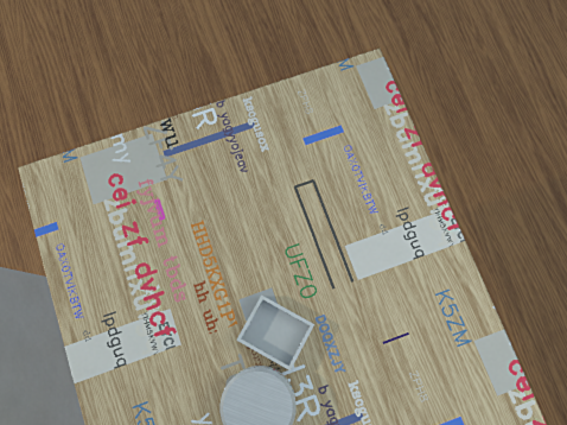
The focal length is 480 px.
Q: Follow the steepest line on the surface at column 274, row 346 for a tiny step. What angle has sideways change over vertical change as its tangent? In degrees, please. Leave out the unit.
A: 89
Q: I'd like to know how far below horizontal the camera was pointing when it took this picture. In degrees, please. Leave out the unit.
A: 76
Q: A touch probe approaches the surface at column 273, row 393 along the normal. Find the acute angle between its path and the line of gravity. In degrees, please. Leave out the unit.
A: 0
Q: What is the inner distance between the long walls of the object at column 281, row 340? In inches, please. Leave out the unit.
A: 2.0
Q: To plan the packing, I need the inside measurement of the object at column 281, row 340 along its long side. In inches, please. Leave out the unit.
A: 2.5
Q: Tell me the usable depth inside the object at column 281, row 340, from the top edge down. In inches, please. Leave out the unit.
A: 0.7
